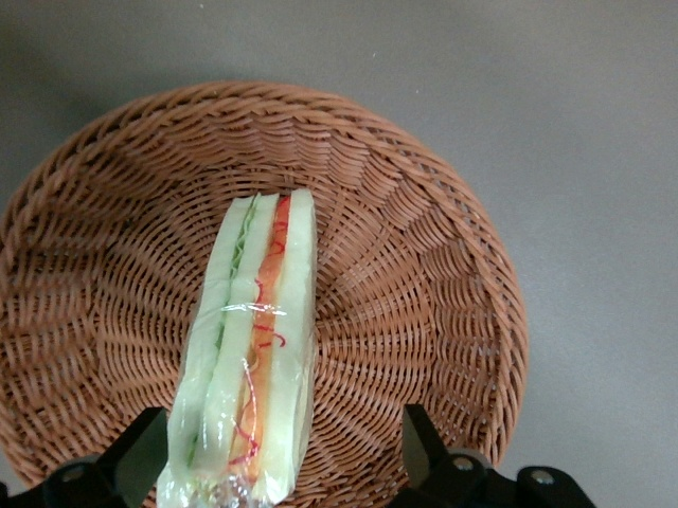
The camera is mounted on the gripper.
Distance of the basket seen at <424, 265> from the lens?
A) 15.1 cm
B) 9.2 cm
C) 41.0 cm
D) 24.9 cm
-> D
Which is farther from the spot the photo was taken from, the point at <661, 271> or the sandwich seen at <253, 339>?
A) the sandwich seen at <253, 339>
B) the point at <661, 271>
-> B
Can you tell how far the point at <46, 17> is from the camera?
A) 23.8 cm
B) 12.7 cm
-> A
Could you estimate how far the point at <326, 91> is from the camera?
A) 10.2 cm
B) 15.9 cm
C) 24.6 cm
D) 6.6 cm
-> C
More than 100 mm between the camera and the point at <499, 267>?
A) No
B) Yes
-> B
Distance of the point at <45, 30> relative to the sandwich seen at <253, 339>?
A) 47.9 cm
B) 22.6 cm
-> B
